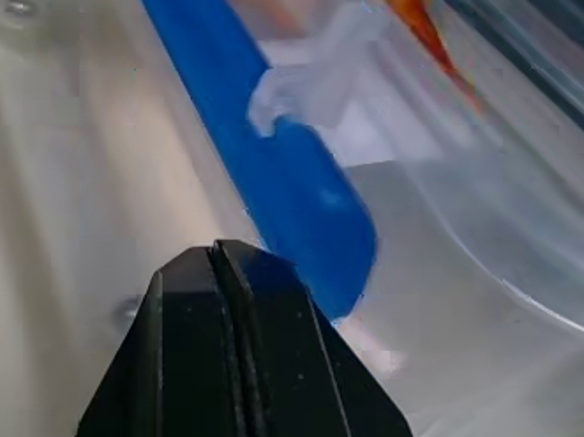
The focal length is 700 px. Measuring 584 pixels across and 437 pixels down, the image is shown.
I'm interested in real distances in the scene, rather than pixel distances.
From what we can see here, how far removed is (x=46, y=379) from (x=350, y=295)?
0.277 ft

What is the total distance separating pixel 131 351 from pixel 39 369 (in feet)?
0.301

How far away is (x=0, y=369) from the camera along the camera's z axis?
147 millimetres

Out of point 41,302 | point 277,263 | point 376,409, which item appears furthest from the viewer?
point 41,302

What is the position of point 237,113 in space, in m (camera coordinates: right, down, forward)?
(-0.009, -0.017, 0.110)

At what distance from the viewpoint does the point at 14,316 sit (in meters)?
0.156

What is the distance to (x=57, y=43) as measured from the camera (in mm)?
222

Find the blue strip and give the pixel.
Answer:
[217, 104]

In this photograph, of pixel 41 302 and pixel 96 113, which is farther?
pixel 96 113

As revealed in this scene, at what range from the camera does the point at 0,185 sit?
0.588 ft

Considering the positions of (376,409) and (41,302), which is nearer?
(376,409)

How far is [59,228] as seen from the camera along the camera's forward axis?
0.575 feet

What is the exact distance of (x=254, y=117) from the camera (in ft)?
0.356

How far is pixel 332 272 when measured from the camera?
0.095 metres

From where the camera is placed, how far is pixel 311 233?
0.316ft

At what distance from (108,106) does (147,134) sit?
0.65 inches

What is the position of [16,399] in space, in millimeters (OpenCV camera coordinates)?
(-59, 39, 144)

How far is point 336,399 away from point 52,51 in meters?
0.188
